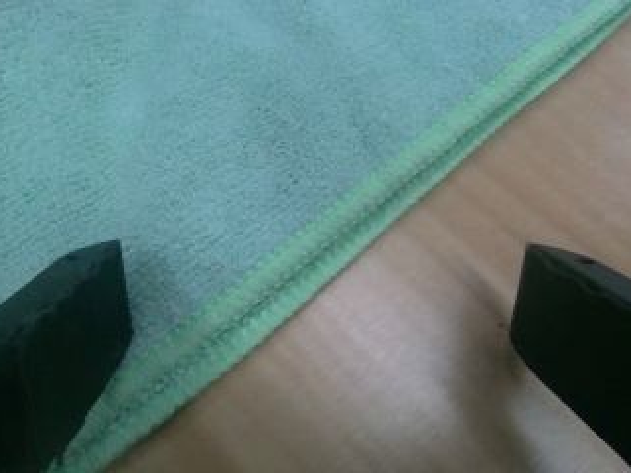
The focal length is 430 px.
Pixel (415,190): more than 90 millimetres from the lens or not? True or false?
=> true
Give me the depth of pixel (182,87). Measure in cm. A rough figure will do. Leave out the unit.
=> 12
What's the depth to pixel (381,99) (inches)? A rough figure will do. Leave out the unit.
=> 5
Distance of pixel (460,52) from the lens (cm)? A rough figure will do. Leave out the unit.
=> 14
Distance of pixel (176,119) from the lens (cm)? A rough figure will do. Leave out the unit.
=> 12
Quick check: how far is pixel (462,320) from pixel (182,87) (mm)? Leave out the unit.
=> 99
